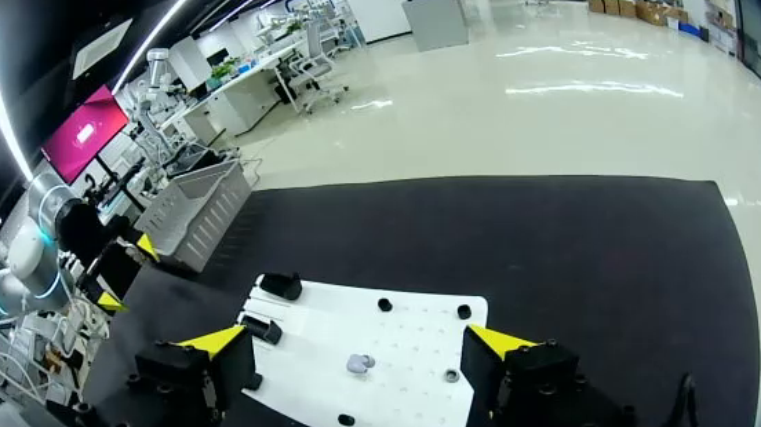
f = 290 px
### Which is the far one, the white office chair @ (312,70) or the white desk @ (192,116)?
The white desk

